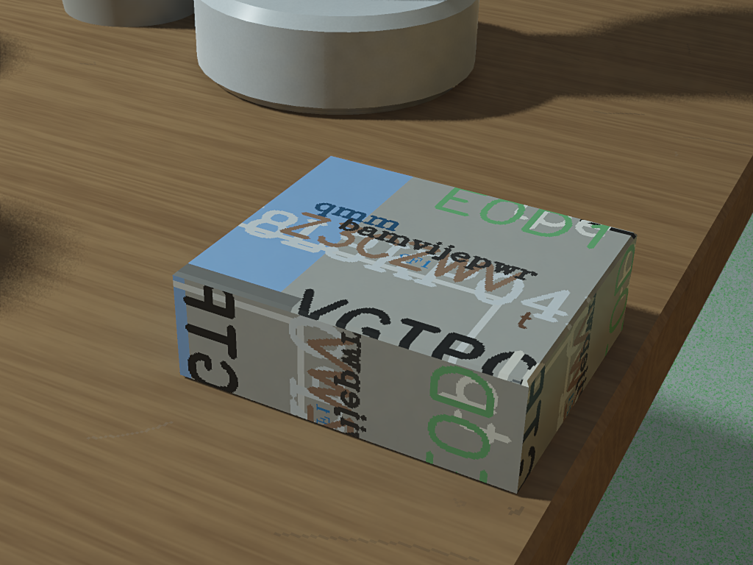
How far is point (259, 268) from point (188, 26)?
[A] 24.4 centimetres [B] 42.4 centimetres
=> [A]
How far is the box near (408, 315) from point (486, 276)?
[A] 4.5 centimetres [B] 2.4 centimetres [C] 1.3 centimetres
=> [B]
How far is point (451, 290) from point (370, 407)?
[A] 1.8 centimetres [B] 3.1 centimetres [C] 0.6 centimetres [D] 1.1 centimetres
=> [B]
How far is point (306, 461) from point (613, 300)?
[A] 16.7 centimetres [B] 8.3 centimetres
=> [B]
which of point (188, 26) and the box near (408, 315) does the camera see from farther away
[A] point (188, 26) [B] the box near (408, 315)
=> [A]
